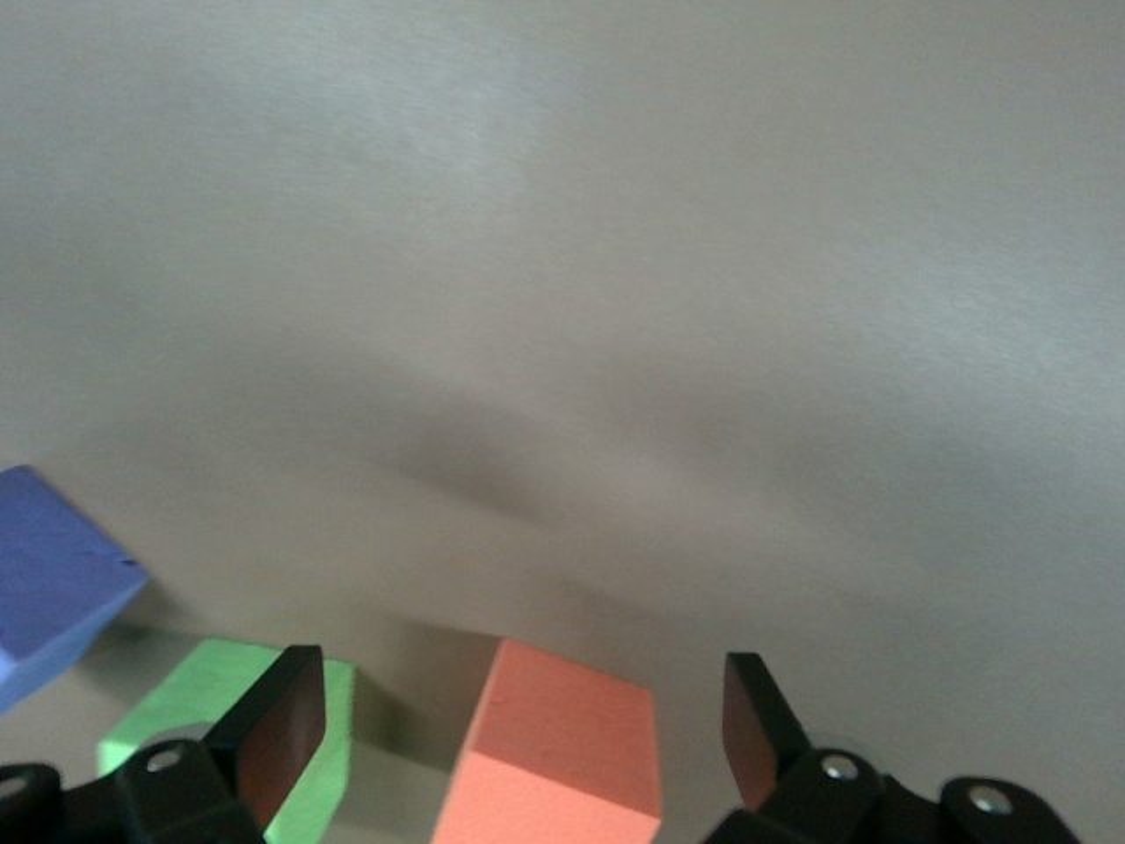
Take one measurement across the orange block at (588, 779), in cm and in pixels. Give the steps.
Real size: about 6.2 cm
Edges: (466, 739), (661, 804)
Size in pixels = sqrt((661 - 466)^2 + (804 - 739)^2) = 206 px
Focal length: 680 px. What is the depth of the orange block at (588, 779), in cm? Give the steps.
Distance = focal length * real size / size in pixels = 680 * 6.2 / 206 = 20.5 cm
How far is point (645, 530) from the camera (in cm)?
24.1
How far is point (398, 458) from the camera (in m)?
0.240
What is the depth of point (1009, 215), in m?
0.206
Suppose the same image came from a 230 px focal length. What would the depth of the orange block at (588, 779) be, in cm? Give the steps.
Distance = focal length * real size / size in pixels = 230 * 6.2 / 206 = 6.9 cm
